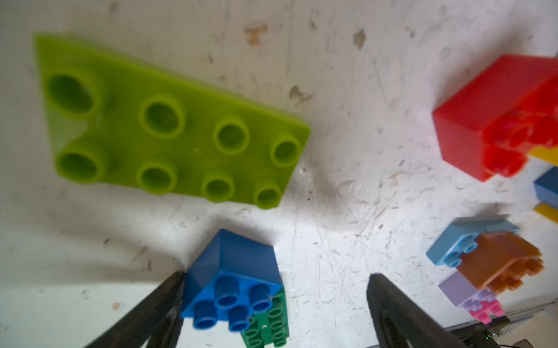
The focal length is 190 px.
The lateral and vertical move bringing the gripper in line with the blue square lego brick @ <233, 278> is 18 mm left and 18 mm up.
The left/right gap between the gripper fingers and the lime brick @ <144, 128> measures 31 mm left.
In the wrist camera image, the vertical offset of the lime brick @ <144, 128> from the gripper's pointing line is 77 mm up.
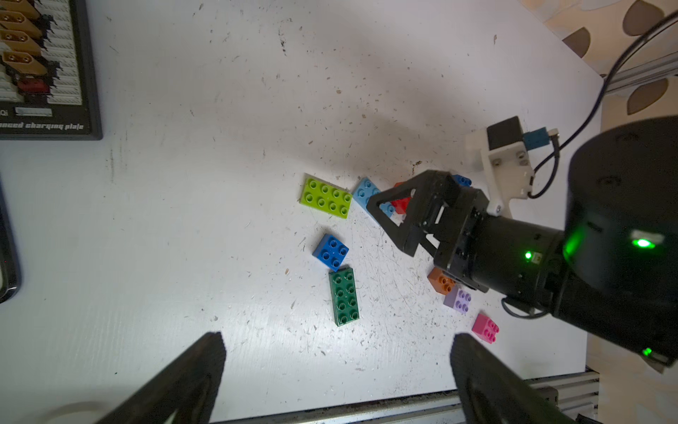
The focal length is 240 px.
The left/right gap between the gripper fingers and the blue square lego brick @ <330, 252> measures 8 mm left.
